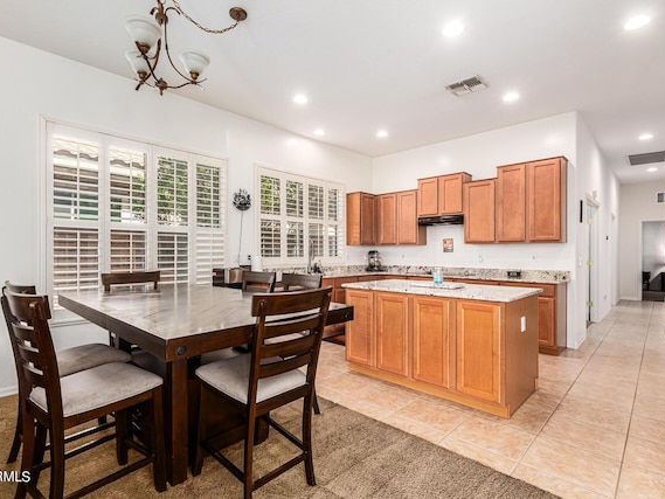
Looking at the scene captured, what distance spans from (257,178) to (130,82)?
1.87 metres

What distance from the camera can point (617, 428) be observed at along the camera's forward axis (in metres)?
2.62

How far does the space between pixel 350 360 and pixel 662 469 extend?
2320 mm

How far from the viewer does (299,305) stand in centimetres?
169

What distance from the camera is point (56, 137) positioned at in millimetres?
3380

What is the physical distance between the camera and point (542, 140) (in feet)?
16.7

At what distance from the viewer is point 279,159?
213 inches

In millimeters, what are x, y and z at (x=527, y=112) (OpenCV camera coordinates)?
(2584, -1814, 4842)

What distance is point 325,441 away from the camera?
235 centimetres

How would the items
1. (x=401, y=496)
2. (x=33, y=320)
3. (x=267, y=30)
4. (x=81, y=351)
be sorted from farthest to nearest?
(x=267, y=30) > (x=81, y=351) > (x=401, y=496) > (x=33, y=320)

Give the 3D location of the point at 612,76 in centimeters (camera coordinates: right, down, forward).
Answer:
(292, -180, 383)

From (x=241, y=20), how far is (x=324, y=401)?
124 inches

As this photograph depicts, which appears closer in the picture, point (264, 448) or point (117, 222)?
point (264, 448)

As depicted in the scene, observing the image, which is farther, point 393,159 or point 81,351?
point 393,159

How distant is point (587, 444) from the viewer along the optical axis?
2.38m

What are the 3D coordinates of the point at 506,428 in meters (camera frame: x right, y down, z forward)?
(1.23, 1.27, 2.59)

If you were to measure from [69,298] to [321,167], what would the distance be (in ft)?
14.6

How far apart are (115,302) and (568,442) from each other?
3104 mm

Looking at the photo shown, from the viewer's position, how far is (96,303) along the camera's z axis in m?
2.20

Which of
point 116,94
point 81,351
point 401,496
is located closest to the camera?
point 401,496

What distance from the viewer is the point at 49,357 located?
56.8 inches

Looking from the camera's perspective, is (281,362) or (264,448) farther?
(264,448)

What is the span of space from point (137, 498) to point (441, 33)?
3.82m
